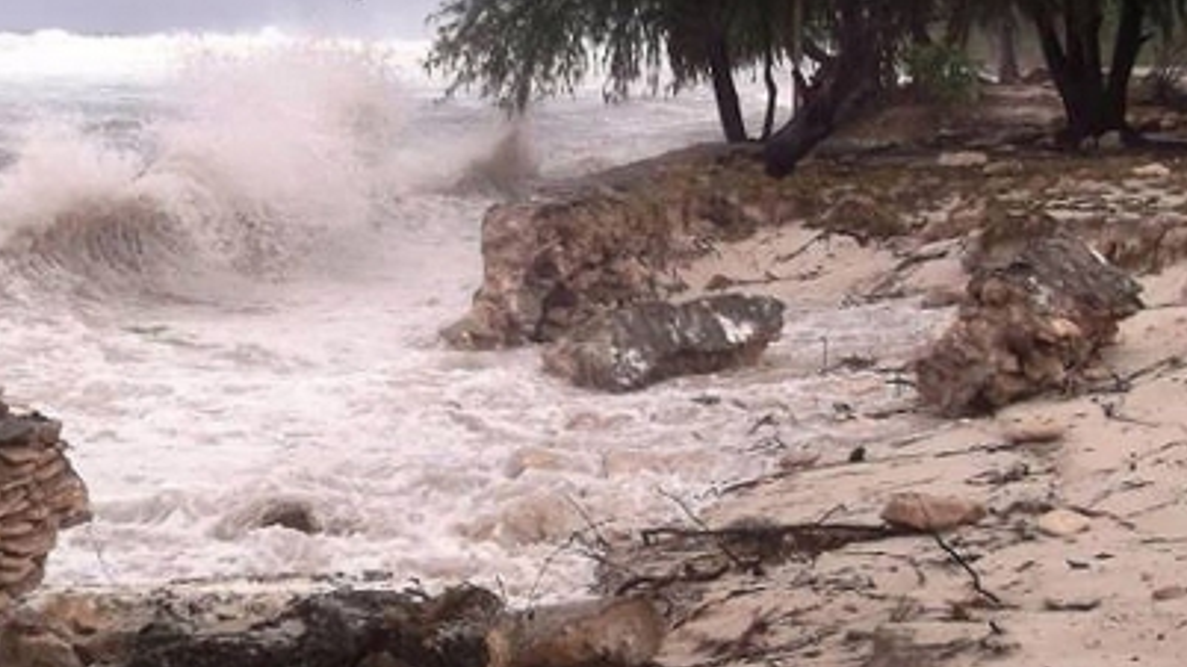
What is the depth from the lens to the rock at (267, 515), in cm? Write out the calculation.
Edges: (227, 520), (321, 523)
Physical size across the view ≈ 36.3 cm
Apparent size = √((321 - 227)² + (523 - 520)²) = 94 px
Focal length ≈ 1590 px
Distance from the camera = focal length · physical size / apparent size = 1590 · 36.3 / 94 = 614.0 cm
